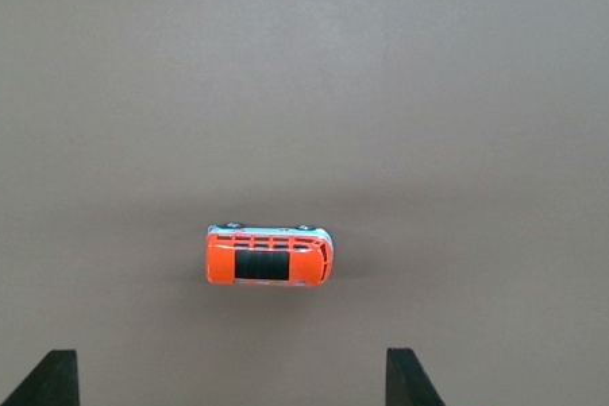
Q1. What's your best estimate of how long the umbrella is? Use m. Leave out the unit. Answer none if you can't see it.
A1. none

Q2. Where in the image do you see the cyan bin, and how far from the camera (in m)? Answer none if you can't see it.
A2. none

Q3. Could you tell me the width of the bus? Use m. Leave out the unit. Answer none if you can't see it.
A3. 0.053

